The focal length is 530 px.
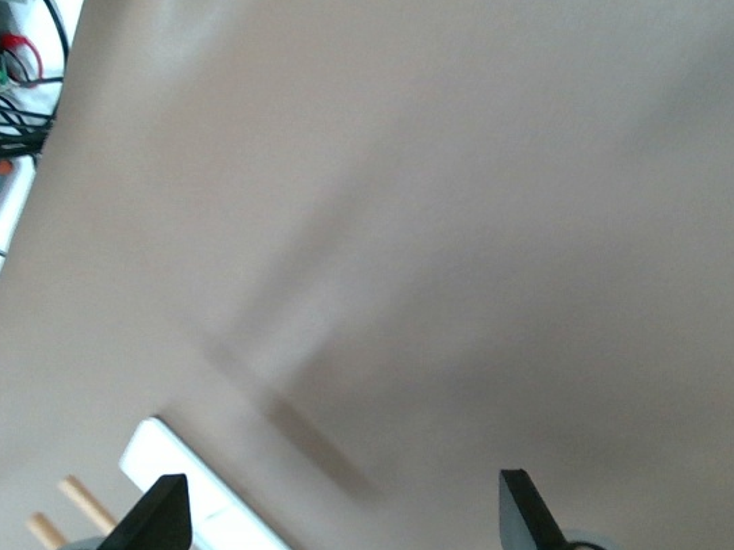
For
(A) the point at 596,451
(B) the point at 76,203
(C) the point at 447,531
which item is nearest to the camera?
(A) the point at 596,451

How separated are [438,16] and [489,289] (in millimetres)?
185

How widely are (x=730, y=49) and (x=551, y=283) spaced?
0.164m

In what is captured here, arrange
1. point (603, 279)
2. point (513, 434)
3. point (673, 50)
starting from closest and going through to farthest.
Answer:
1. point (673, 50)
2. point (603, 279)
3. point (513, 434)

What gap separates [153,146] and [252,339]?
0.629 ft

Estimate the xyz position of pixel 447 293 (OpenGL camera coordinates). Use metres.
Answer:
(0.060, -0.014, -0.386)

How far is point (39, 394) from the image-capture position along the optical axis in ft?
2.158

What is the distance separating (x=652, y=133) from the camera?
30.5 centimetres

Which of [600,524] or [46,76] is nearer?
[600,524]

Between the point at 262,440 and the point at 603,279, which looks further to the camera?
the point at 262,440

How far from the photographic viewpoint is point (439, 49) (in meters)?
0.345

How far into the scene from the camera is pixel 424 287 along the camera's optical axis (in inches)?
15.48

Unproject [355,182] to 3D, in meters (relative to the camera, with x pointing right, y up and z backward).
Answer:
(-0.008, 0.069, -0.395)

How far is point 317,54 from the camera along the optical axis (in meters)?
0.382

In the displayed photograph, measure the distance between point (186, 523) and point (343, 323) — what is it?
28.8 centimetres

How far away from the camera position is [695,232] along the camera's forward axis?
0.308m

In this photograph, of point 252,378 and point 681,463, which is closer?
point 681,463

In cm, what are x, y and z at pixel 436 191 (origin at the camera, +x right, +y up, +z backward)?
(4.9, 5.9, -37.0)

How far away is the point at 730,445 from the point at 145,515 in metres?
0.356

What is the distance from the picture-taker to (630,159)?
313mm

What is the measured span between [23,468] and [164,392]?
0.345 meters

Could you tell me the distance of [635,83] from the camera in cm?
30.3

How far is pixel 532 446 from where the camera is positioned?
0.387 meters
